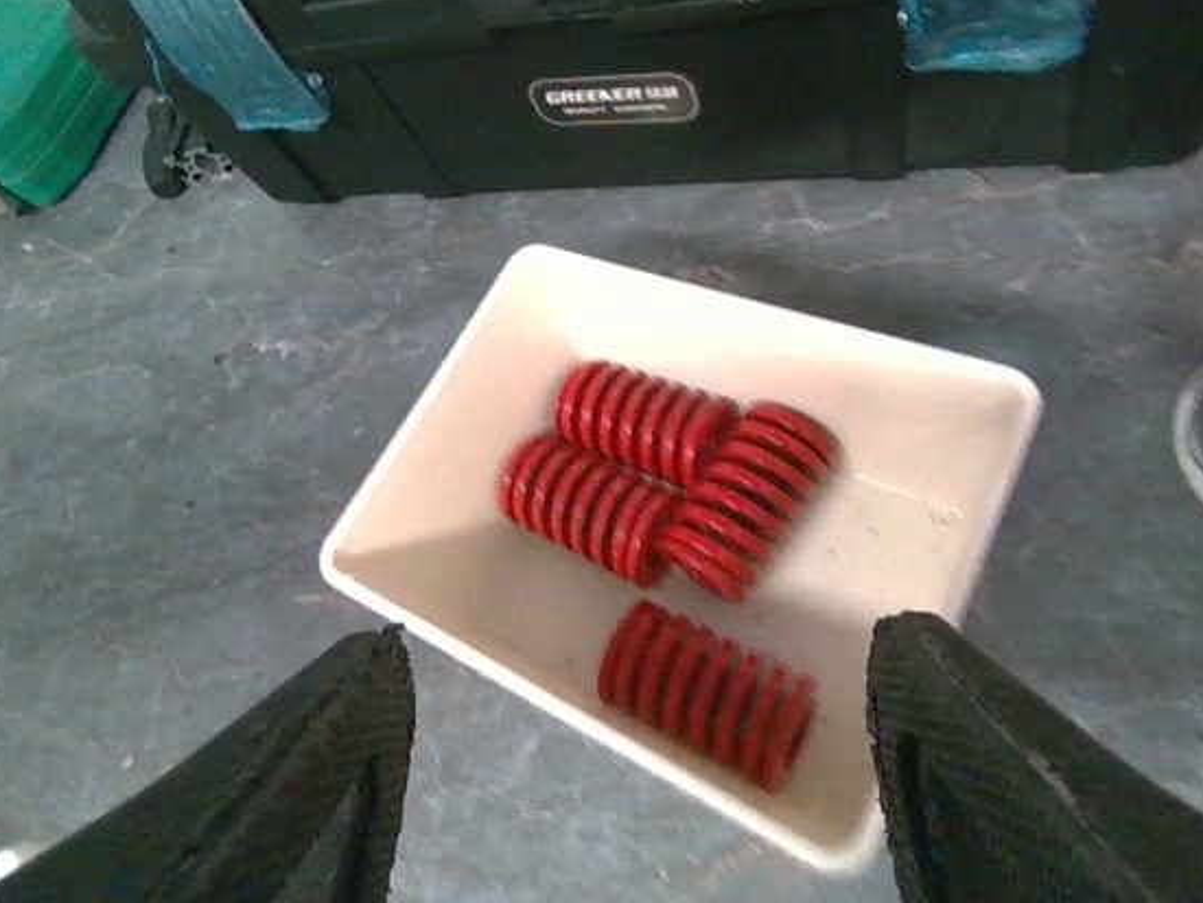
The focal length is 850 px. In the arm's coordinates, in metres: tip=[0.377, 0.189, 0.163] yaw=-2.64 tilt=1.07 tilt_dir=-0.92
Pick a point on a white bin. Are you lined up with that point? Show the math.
White bin: pixel (945, 512)
Going straight down, the gripper lands at: (753, 788)
Offset right in the image: about 0.053 m
Offset up in the image: about 0.075 m
Image right, in the arm's axes = (cos(yaw), sin(yaw)) = (cos(-2.64), sin(-2.64)) = (-0.877, -0.481)
Image up, in the arm's axes = (-sin(yaw), cos(yaw)) = (0.481, -0.877)
Move = offset right * image right + offset up * image up = 0.053 * (-0.877, -0.481) + 0.075 * (0.481, -0.877) = (-0.010, -0.091) m
Goal = tip + move = (0.377, 0.189) + (-0.010, -0.091) = (0.367, 0.098) m
Length of the move = sqrt((-0.010)^2 + (-0.091)^2) = 0.092 m
Lined up (within 0.02 m)? 0.092 >= 0.02, so no
